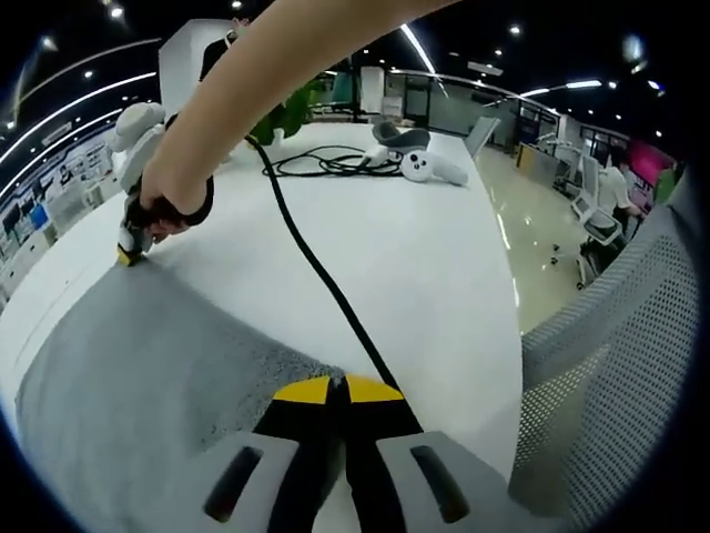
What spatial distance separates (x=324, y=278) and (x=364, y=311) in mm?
51

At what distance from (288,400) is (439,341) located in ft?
0.392

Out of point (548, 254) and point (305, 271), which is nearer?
point (305, 271)

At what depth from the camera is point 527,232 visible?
1.940 metres

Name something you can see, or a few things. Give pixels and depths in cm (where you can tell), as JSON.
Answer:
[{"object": "white controller", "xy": [427, 167], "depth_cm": 41.4}, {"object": "white table", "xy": [411, 255], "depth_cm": 24.1}, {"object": "black cable", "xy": [316, 267]}, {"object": "grey towel", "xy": [155, 389]}, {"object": "mesh chair", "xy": [610, 366]}, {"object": "green plant", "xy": [291, 111], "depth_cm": 42.8}]

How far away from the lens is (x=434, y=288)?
0.204m

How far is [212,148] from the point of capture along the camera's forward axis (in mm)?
102

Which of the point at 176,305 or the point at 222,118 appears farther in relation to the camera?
the point at 176,305

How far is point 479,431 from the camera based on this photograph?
104 mm

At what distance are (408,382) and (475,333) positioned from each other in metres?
0.071

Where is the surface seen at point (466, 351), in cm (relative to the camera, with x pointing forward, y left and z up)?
(15.2, -8.6, -6.0)

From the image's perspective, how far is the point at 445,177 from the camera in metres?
0.422

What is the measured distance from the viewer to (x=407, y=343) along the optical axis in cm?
16.0

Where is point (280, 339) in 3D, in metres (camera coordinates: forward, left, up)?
(0.159, 0.050, -0.050)

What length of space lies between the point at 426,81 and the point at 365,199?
20.874ft

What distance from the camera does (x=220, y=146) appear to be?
10.2 cm

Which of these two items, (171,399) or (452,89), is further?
(452,89)

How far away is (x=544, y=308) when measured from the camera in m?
1.205
